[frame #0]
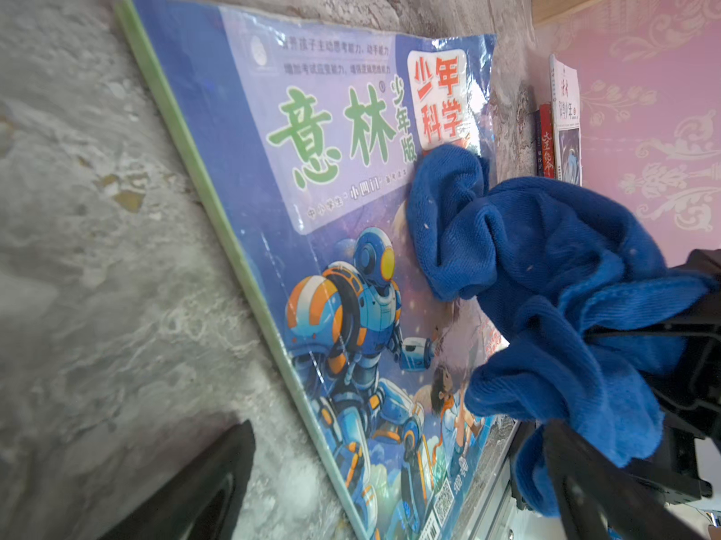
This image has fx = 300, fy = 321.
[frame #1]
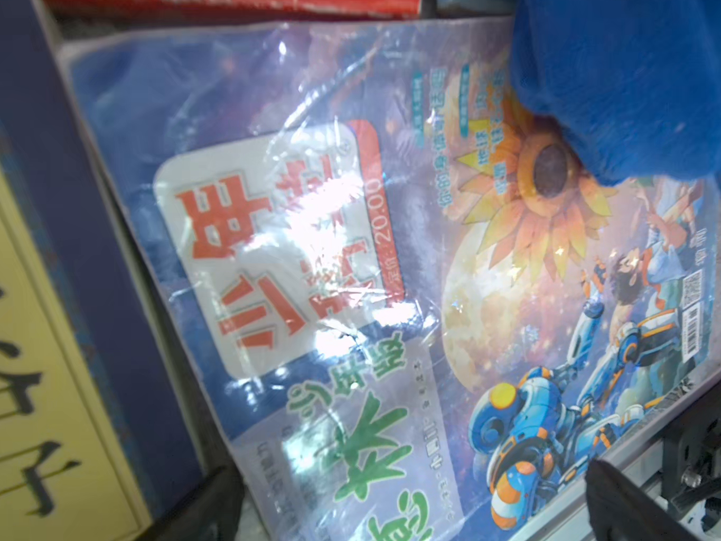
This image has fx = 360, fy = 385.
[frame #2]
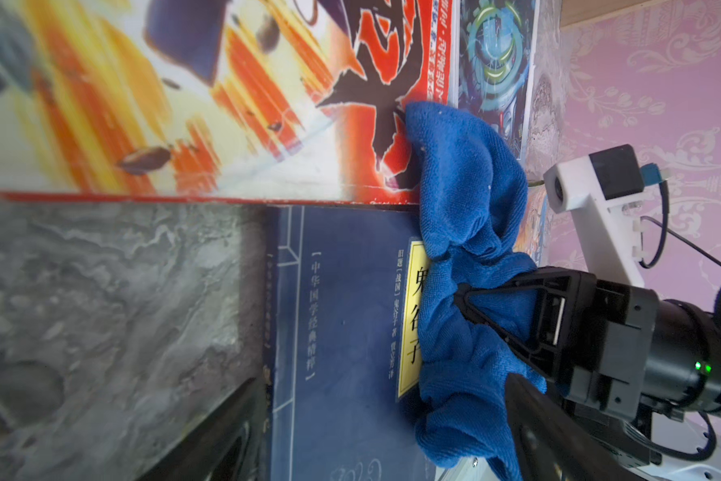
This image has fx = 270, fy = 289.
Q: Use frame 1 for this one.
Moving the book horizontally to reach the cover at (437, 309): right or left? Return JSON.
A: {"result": "right"}
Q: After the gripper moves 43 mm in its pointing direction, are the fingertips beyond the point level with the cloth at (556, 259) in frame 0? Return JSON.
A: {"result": false}
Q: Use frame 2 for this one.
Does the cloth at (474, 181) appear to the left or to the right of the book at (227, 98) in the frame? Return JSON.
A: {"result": "right"}
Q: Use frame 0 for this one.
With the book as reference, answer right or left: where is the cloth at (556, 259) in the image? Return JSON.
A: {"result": "right"}
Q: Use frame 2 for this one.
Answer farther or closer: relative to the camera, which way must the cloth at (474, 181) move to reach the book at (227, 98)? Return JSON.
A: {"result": "closer"}
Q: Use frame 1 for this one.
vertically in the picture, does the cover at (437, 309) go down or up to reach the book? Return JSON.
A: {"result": "down"}
